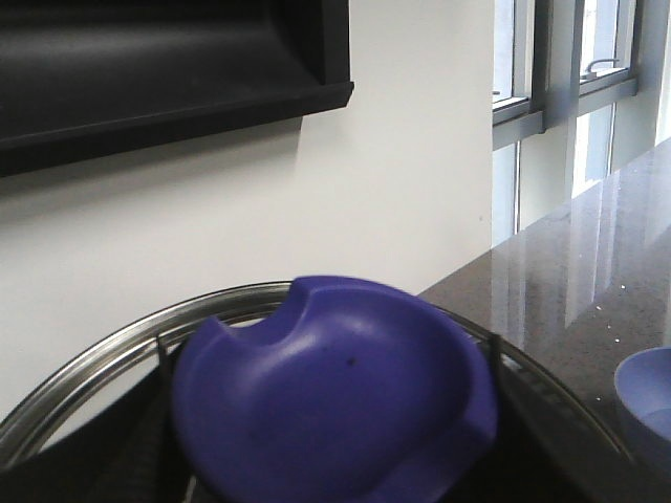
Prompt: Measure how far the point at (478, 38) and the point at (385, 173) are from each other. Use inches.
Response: 10.1in

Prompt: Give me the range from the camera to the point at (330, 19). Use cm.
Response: 44.9cm

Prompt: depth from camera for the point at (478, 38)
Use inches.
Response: 28.9in

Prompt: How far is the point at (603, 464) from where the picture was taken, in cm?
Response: 6.6cm

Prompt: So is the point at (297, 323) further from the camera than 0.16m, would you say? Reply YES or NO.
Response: NO

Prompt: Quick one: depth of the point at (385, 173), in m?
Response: 0.650m

